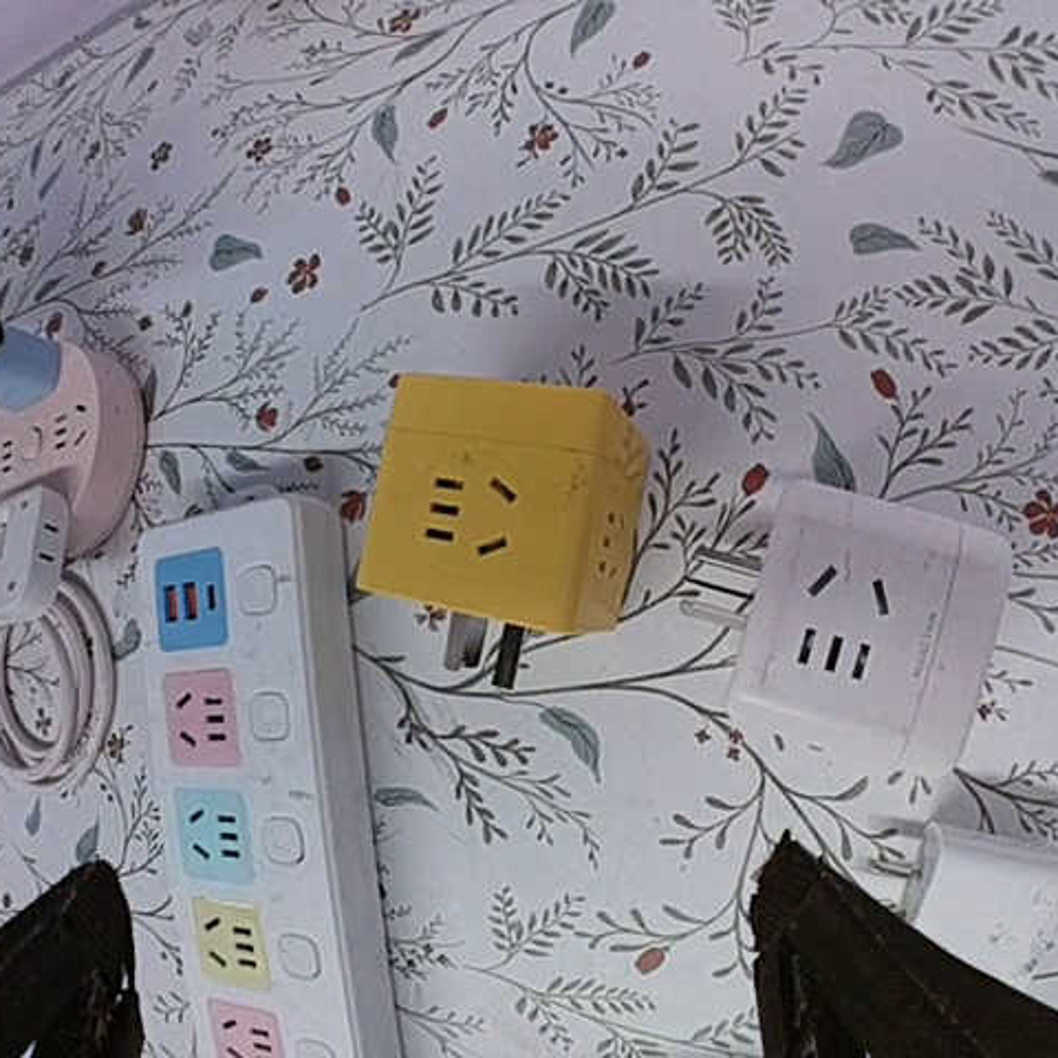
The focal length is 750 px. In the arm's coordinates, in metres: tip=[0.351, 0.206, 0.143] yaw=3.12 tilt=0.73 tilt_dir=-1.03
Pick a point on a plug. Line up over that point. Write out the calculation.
Plug: at (873, 611)
Going straight down, the gripper lands at: (636, 760)
Error right in the image ~ 0.065 m
Error up in the image ~ 0.039 m
Image right, in the arm's axes = (cos(yaw), sin(yaw)) = (cos(3.12), sin(3.12)) = (-1.000, 0.022)
Image up, in the arm's axes = (-sin(yaw), cos(yaw)) = (-0.022, -1.000)
Move = error right * image right + error up * image up = 0.065 * (-1.000, 0.022) + 0.039 * (-0.022, -1.000) = (-0.066, -0.038) m
Goal = tip + move = (0.351, 0.206) + (-0.066, -0.038) = (0.285, 0.168) m
Distance to move = sqrt((-0.066)**2 + (-0.038)**2) = 0.076 m
Lined up already (within 0.02 m)? 0.076 >= 0.02, so no
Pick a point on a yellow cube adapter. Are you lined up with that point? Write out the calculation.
Yellow cube adapter: at (510, 486)
Going straight down, the gripper lands at: (636, 760)
Error right in the image ~ -0.016 m
Error up in the image ~ 0.074 m
Image right, in the arm's axes = (cos(yaw), sin(yaw)) = (cos(3.12), sin(3.12)) = (-1.000, 0.022)
Image up, in the arm's axes = (-sin(yaw), cos(yaw)) = (-0.022, -1.000)
Move = error right * image right + error up * image up = -0.016 * (-1.000, 0.022) + 0.074 * (-0.022, -1.000) = (0.014, -0.074) m
Goal = tip + move = (0.351, 0.206) + (0.014, -0.074) = (0.365, 0.132) m
Distance to move = sqrt(0.014**2 + (-0.074)**2) = 0.075 m
Lined up (within 0.02 m)? 0.075 >= 0.02, so no
